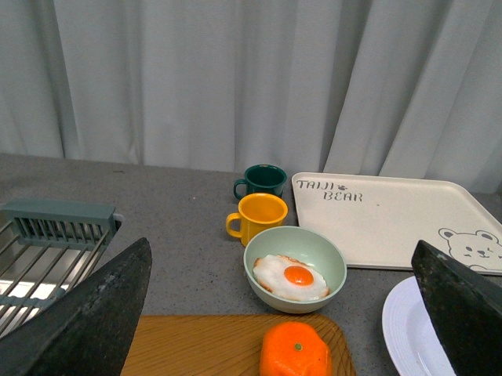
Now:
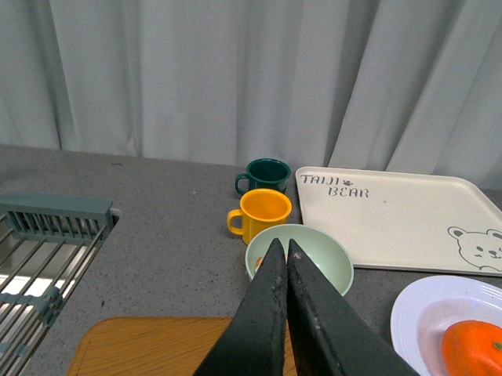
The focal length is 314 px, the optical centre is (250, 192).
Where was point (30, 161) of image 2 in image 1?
[35, 169]
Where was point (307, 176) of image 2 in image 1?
[303, 181]
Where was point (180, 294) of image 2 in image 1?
[182, 294]
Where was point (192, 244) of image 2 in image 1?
[192, 247]
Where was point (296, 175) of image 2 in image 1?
[293, 181]
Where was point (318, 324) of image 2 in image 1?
on the gripper
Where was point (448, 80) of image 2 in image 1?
[435, 88]
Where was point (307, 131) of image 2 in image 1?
[302, 138]
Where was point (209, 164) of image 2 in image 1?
[208, 170]
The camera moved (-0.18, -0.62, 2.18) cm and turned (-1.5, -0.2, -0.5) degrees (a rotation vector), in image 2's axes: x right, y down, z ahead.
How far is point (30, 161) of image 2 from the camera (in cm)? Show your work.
In image 1: (35, 169)
Lens distortion: small
Without the rotation = (35, 169) rotated by (1.5, 0.2, 0.5) degrees = (36, 159)
Disparity in x = 36 - 30 = 6 px, too small to triangulate
Depth by eye ≈ 66.0 cm
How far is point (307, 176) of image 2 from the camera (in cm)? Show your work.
In image 1: (303, 181)
Lens distortion: small
Without the rotation = (303, 181) rotated by (1.5, 0.2, 0.5) degrees = (304, 173)
Disparity in x = 304 - 307 = -3 px, too small to triangulate
Depth by eye ≈ 65.9 cm
